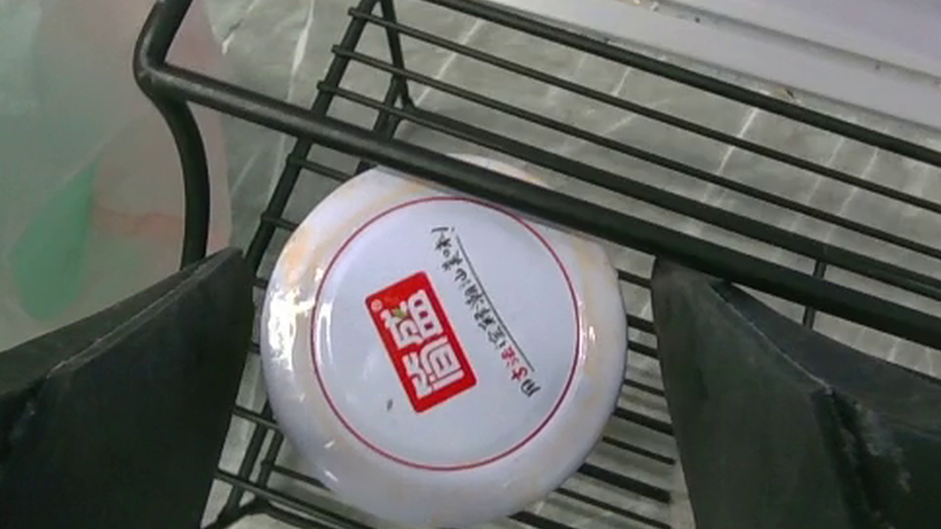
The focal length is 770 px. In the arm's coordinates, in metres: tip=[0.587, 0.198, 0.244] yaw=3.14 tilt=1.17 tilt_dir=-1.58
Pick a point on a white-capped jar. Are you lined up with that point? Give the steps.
White-capped jar: at (444, 352)
Where the gripper would land if lowered vertically: (450, 268)
Offset right in the picture ≈ -0.001 m
Offset up in the picture ≈ -0.018 m
Picture right, in the arm's axes = (cos(yaw), sin(yaw)) = (cos(3.14), sin(3.14)) = (-1.000, 0.002)
Picture up, in the arm's axes = (-sin(yaw), cos(yaw)) = (-0.002, -1.000)
Move = offset right * picture right + offset up * picture up = -0.001 * (-1.000, 0.002) + (-0.018) * (-0.002, -1.000) = (0.001, 0.018) m
New position = tip + move = (0.587, 0.198) + (0.001, 0.018) = (0.588, 0.216) m
Length of the move = sqrt(0.001^2 + 0.018^2) = 0.018 m
Lined up (within 0.02 m)? 0.018 < 0.02, so yes
